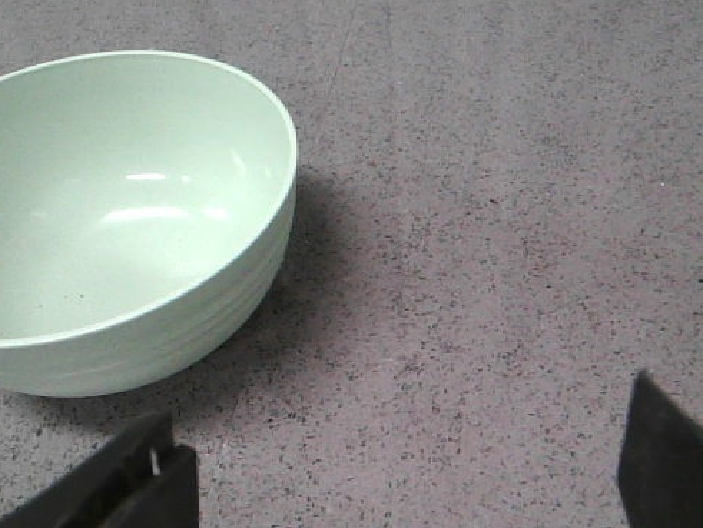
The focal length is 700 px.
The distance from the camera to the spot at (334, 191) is 446 millimetres.
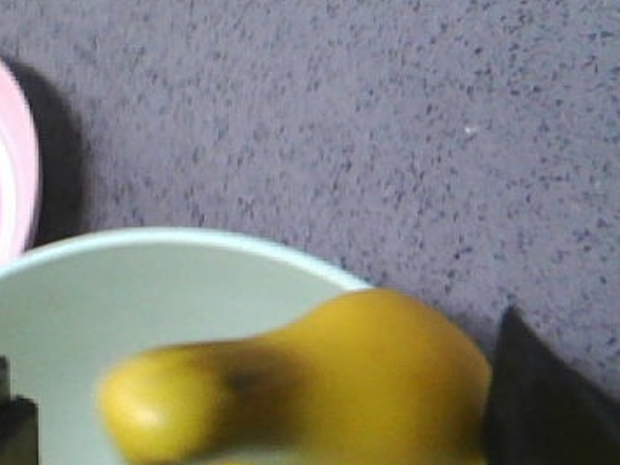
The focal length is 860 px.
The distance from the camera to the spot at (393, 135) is 308 millimetres.
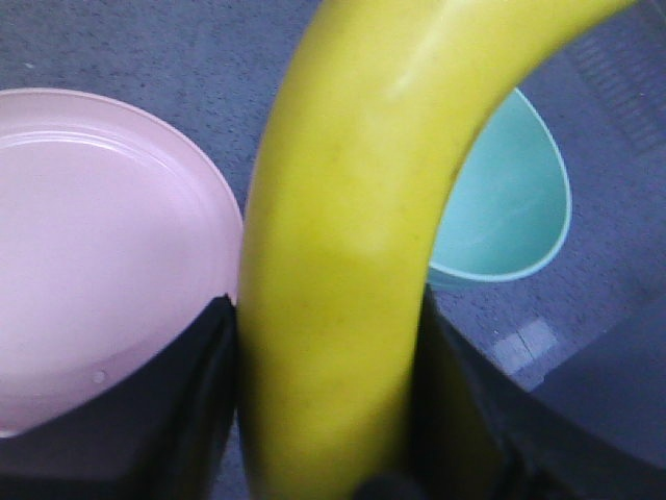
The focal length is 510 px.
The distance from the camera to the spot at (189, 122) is 371 millimetres.
